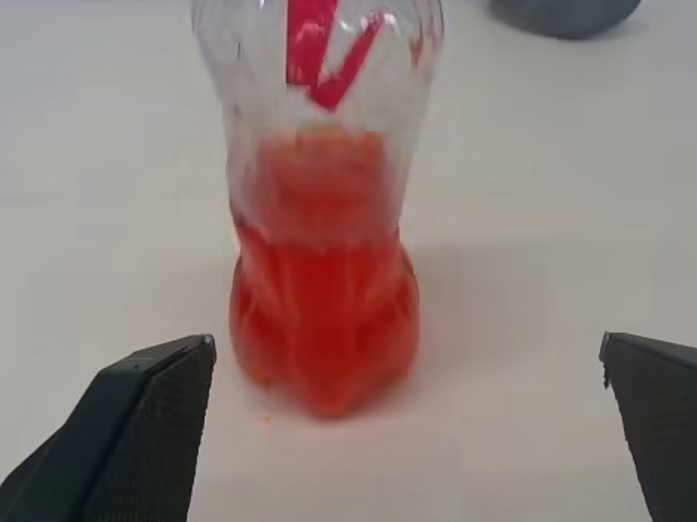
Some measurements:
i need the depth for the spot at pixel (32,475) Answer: I'd say 2.4 in.
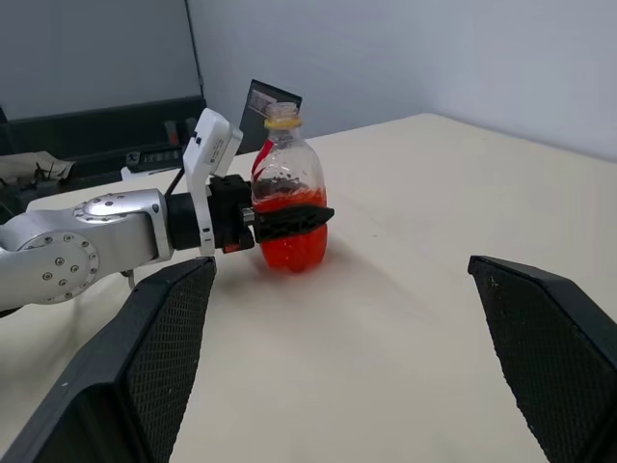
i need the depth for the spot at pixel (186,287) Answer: I'd say 3.2 in.
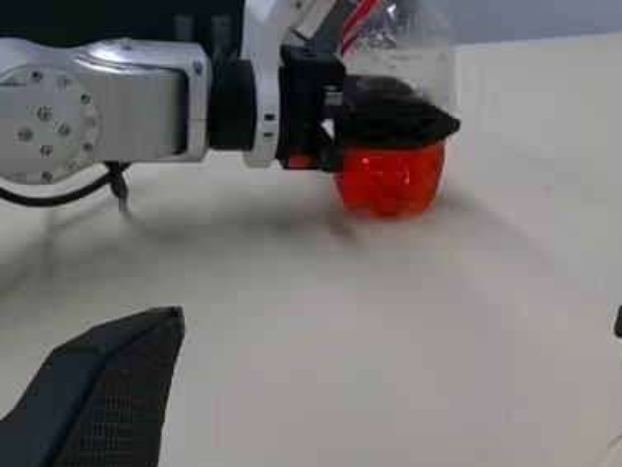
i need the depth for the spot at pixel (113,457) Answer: I'd say 2.9 in.
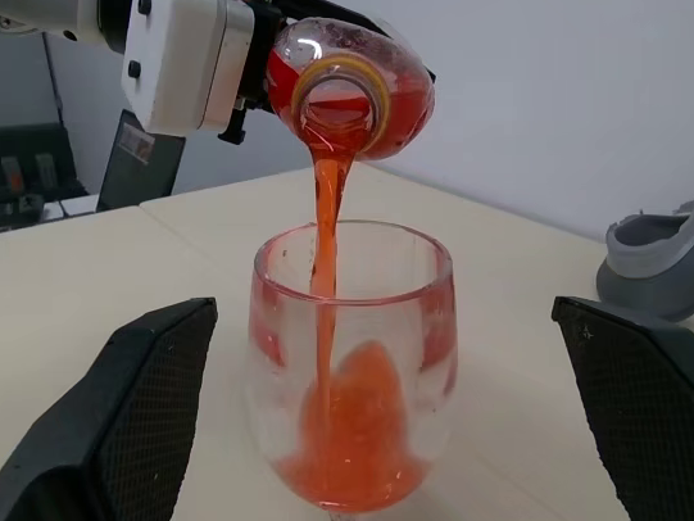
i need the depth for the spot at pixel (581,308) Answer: I'd say 3.6 in.
